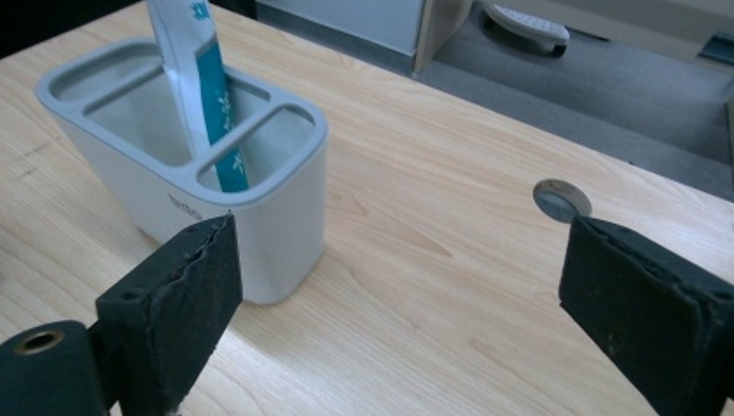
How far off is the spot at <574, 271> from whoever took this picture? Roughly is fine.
About 9 cm.
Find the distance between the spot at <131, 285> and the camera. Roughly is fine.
About 6 cm.
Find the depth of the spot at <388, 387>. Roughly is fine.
About 22 cm.
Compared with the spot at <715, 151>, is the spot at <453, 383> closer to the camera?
Yes.
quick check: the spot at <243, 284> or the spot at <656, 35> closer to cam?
The spot at <243, 284>.
